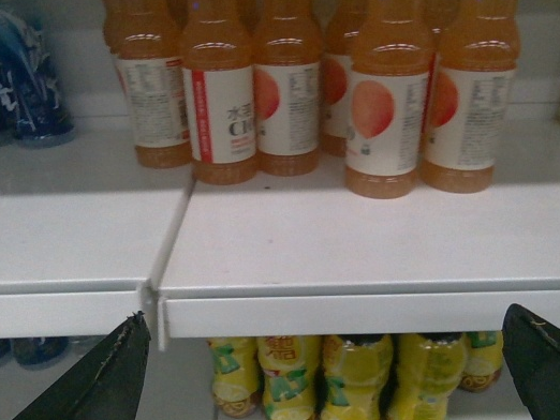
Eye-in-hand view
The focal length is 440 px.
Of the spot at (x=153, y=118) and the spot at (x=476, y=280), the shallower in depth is the spot at (x=476, y=280).
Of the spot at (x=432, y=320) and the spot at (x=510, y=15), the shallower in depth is the spot at (x=432, y=320).
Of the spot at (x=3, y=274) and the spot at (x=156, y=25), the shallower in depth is the spot at (x=3, y=274).
